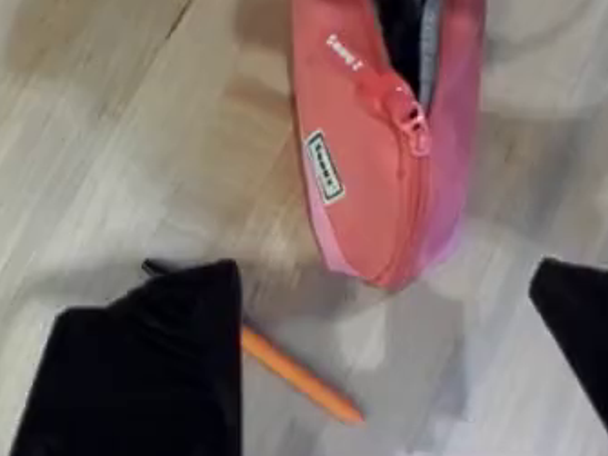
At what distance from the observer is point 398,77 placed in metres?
0.305

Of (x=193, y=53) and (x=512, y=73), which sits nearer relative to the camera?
(x=193, y=53)

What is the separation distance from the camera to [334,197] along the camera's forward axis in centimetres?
34.8

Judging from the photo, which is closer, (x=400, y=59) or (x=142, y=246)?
(x=400, y=59)

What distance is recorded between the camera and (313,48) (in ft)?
1.084

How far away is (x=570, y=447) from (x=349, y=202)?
0.619ft

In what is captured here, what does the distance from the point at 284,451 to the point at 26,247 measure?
18.1cm

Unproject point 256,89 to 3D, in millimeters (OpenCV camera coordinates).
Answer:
(-28, -81, 390)

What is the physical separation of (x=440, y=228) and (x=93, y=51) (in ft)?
0.725

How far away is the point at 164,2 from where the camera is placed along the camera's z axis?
1.279ft

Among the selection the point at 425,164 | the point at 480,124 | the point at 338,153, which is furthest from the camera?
the point at 480,124

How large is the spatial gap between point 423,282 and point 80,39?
24.5 cm

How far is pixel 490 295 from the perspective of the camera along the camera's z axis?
15.39 inches

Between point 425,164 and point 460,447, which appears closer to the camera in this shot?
point 425,164

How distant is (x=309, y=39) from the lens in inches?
13.03

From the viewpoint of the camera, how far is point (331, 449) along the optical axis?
36.3cm

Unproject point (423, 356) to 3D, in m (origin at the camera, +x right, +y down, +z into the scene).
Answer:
(0.066, 0.072, 0.379)

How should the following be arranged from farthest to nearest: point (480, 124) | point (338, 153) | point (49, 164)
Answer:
point (480, 124), point (49, 164), point (338, 153)

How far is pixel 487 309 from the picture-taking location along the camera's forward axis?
1.277ft

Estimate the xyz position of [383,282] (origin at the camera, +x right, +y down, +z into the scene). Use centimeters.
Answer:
(4.1, 2.9, 35.3)

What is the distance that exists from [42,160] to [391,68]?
0.199 metres

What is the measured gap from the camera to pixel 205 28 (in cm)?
39.1

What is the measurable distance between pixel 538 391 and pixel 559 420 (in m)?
0.020
